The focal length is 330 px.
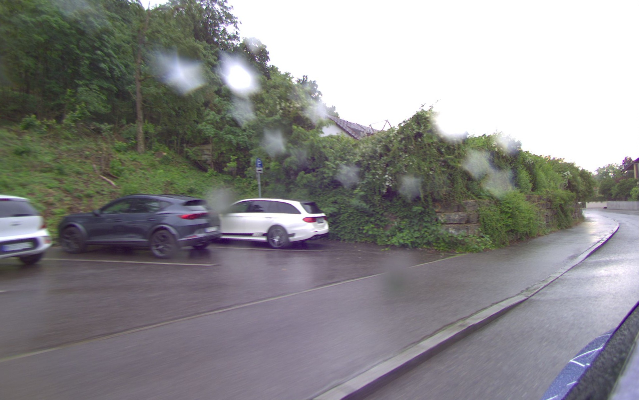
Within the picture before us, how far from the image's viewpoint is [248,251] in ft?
29.2

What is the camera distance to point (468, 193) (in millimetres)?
11438

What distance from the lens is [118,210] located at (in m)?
8.39

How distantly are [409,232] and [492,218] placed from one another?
9.45 feet

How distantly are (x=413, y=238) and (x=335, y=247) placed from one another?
2.46 metres

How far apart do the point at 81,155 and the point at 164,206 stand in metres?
11.8

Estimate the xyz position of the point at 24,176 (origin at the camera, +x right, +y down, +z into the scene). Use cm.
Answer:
(-1108, -72, 1260)

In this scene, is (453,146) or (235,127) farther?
(235,127)

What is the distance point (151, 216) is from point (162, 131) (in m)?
18.3

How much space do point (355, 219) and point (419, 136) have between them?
11.4 feet

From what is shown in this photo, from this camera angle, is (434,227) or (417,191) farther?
(417,191)

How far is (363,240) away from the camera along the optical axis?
11.6m

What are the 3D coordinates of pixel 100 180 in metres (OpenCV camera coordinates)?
(-9.51, -0.65, 14.63)

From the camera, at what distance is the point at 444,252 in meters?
9.47

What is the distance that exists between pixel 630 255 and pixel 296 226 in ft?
30.5

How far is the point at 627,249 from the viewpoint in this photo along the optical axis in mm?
10296

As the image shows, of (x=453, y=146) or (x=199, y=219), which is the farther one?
(x=453, y=146)

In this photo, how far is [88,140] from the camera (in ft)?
66.9

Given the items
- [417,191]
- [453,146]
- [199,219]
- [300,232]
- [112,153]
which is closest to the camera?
[199,219]

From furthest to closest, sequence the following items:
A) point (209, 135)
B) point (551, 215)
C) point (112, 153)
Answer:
point (209, 135) > point (551, 215) > point (112, 153)

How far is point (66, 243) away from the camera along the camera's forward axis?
8.60m

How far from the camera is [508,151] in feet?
44.9

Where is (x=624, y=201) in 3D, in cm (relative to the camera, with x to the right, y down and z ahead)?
(6152, 106, 6561)
